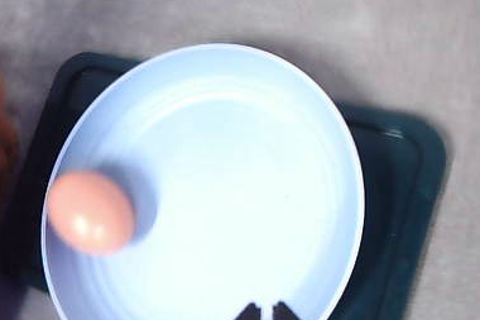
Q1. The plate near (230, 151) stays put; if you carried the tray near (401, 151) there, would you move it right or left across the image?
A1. left

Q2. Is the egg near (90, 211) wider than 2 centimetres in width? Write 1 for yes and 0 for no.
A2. 1

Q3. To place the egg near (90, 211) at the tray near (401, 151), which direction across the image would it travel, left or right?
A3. right

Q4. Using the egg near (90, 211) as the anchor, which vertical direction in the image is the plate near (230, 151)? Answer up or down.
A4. up

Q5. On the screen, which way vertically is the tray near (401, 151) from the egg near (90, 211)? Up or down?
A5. up

